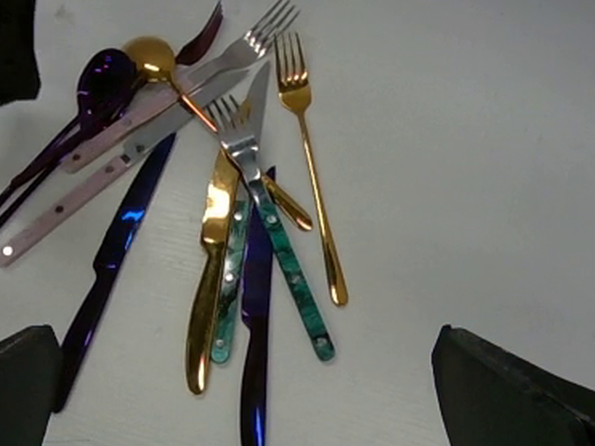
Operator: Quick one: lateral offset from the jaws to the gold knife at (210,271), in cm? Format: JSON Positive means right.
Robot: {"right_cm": -2.2}
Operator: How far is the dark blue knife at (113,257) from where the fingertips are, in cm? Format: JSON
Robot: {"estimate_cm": 30.5}
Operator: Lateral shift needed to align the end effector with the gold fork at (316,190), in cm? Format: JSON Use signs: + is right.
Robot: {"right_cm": 5.2}
